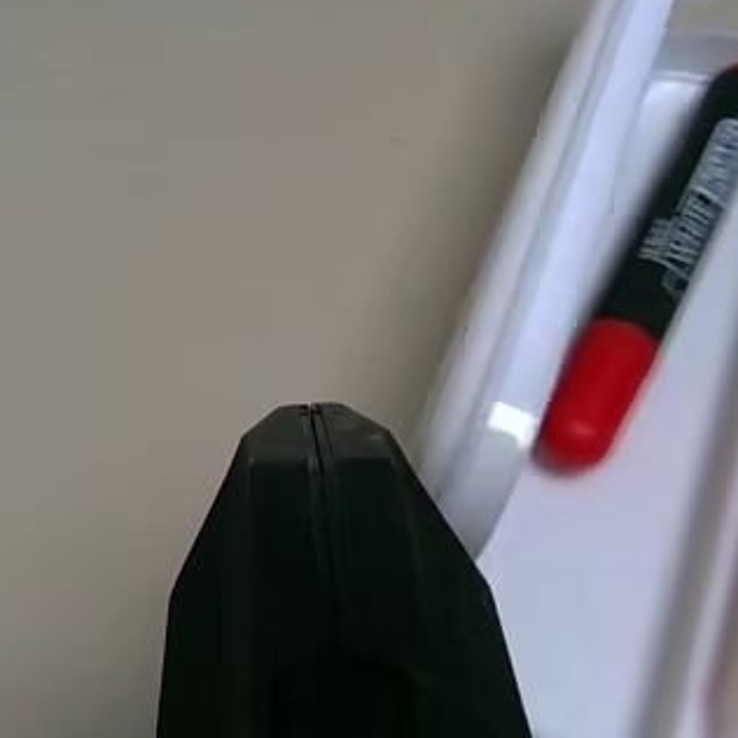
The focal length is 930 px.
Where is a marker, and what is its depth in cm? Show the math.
Location: (610, 356)
Edge pixels: (625, 250), (689, 283)
Span in the image = sqrt((689 - 625)^2 + (283 - 250)^2) = 72 px
Real span ≈ 1.5 cm
Distance = focal length * real span / span in the image = 930 * 1.5 / 72 = 19.4 cm
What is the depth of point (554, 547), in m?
0.186
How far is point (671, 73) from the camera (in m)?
0.246
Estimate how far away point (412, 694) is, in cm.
7.1
